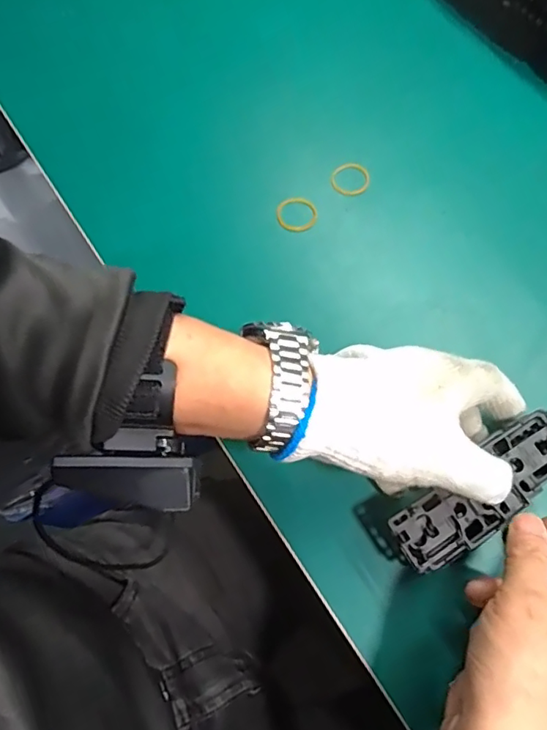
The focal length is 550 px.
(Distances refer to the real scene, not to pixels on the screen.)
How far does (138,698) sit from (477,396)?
284 mm

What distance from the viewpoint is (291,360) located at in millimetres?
283

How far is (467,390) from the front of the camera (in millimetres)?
304

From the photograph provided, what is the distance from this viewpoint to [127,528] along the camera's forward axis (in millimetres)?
502

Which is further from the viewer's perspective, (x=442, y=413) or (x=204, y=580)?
(x=204, y=580)

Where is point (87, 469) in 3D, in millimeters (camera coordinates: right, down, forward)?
(-92, 54, 285)

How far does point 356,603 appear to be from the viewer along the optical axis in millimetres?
344

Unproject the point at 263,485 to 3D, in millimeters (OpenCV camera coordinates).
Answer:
(-6, 83, 373)

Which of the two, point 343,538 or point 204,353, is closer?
point 204,353

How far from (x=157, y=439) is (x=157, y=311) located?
65mm

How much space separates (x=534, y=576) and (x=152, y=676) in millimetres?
278

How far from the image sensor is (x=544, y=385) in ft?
1.269

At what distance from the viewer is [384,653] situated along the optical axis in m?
0.328

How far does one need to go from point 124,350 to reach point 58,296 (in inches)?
1.42

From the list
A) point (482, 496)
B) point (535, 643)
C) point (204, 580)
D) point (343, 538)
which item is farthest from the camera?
point (204, 580)

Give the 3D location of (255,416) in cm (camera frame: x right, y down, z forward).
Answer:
(-0.8, 2.6, 27.3)

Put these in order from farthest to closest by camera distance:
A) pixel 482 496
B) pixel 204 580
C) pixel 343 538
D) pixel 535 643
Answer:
pixel 204 580
pixel 343 538
pixel 482 496
pixel 535 643

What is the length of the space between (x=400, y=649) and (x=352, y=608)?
37 mm

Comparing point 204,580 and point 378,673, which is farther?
point 204,580

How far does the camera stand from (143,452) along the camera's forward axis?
0.934 feet

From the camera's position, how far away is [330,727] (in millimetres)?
465

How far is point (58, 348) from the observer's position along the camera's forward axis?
25.5cm

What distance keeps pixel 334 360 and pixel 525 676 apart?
180 mm
